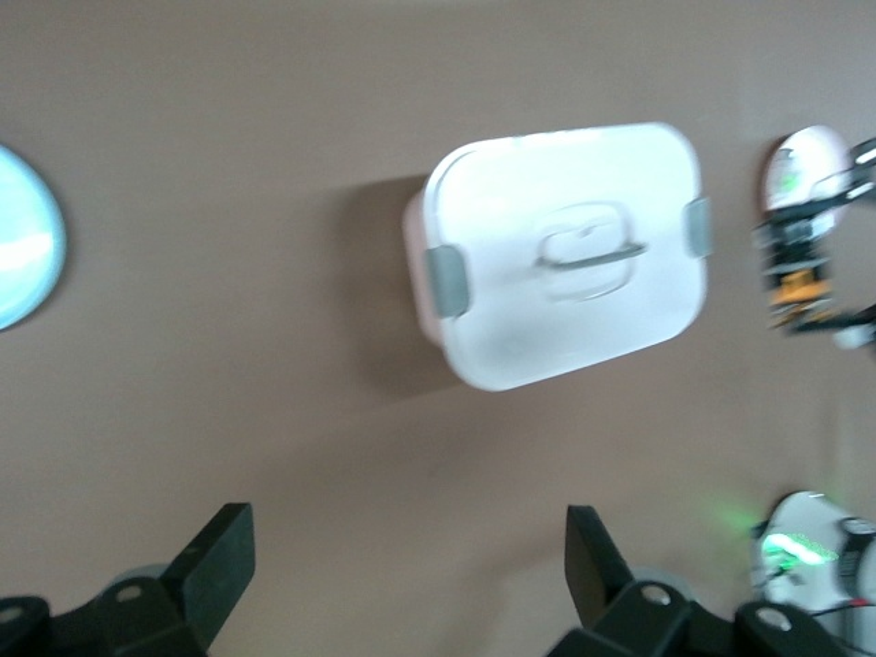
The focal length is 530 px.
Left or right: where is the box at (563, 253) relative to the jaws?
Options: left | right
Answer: right
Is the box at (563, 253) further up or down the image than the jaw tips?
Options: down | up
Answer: up
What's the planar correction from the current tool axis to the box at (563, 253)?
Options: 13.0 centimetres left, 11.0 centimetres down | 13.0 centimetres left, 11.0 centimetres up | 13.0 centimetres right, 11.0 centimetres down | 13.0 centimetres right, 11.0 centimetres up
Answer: 13.0 centimetres right, 11.0 centimetres up
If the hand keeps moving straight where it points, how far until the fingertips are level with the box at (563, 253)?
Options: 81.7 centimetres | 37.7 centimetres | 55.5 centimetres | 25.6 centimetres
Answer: 37.7 centimetres
